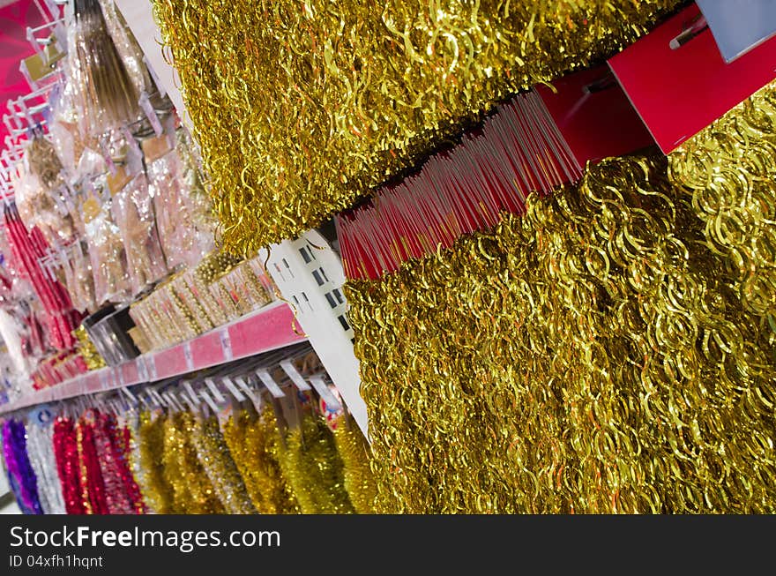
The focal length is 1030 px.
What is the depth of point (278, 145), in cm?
183.3
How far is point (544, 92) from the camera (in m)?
1.792
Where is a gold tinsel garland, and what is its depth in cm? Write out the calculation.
Location: (259, 462)
Opposite edges: (241, 412), (279, 513)
Apparent size = sqrt((279 - 241)^2 + (513 - 412)^2) = 108 px
Physical size ≈ 32.0 cm
Distance from the camera = focal length * physical size / apparent size = 1030 * 32.0 / 108 = 305.2 cm
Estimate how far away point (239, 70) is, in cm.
188.2
